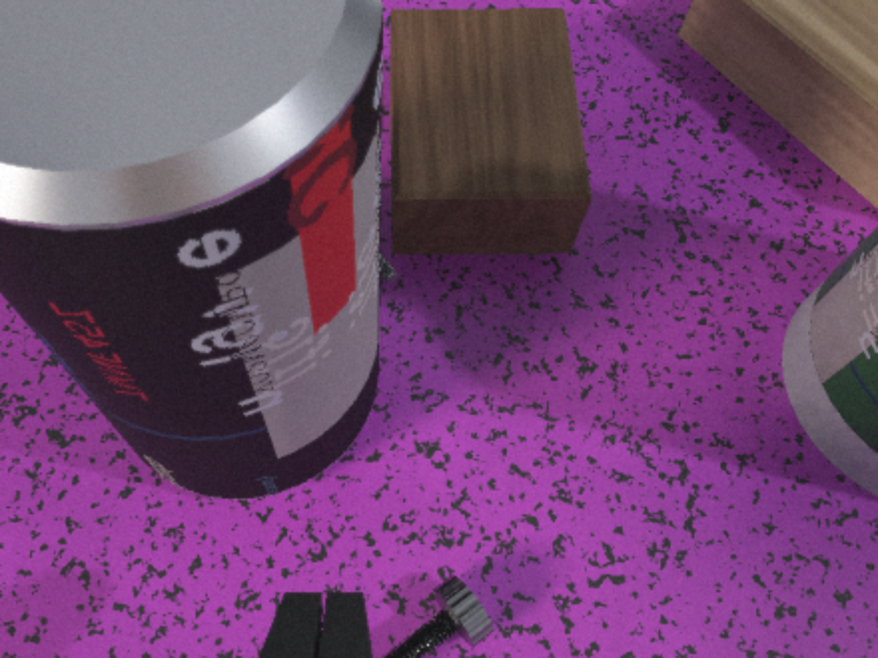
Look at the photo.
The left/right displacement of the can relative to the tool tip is 1.5 cm to the left.
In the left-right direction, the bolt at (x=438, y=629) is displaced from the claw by 2.1 cm to the right.
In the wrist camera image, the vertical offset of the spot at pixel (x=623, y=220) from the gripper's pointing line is 3.2 cm up.
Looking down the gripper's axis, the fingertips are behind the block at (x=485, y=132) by 10.9 cm.
